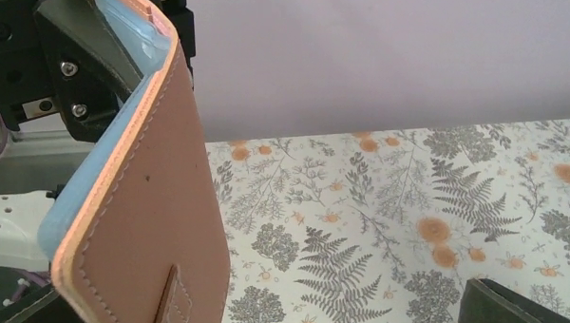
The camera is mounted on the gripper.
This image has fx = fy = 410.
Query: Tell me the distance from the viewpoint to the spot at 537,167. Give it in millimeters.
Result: 612 mm
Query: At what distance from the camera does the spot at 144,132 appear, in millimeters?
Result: 90 mm
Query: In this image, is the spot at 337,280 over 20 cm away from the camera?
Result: Yes
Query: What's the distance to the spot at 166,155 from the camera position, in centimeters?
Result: 10.6 cm
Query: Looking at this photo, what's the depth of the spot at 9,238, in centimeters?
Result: 33.9 cm
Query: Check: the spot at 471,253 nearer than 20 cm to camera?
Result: No
